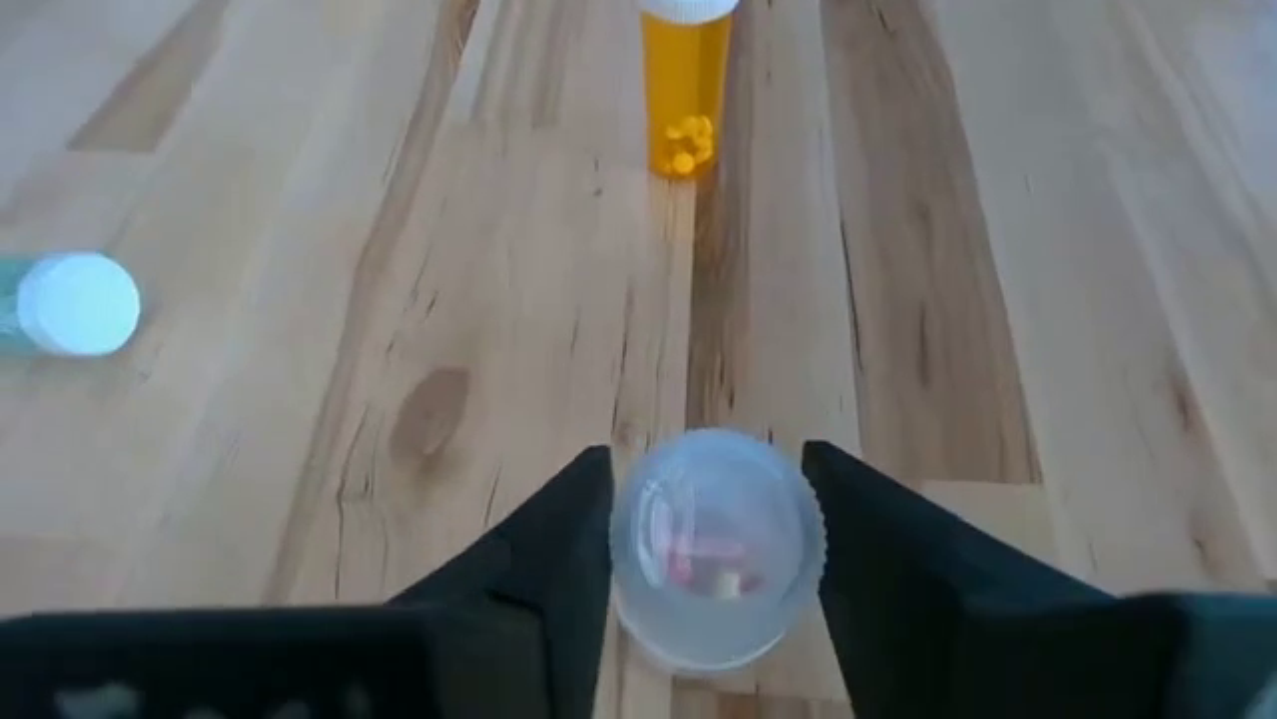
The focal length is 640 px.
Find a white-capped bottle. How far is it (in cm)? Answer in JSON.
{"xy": [68, 306], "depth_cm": 16.1}
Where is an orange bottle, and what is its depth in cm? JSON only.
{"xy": [687, 84], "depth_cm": 17.3}
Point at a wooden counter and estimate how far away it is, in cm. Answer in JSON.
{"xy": [360, 300], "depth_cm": 18.2}
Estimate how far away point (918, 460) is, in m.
0.157
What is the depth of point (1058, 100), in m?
0.216
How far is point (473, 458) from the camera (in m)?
0.159
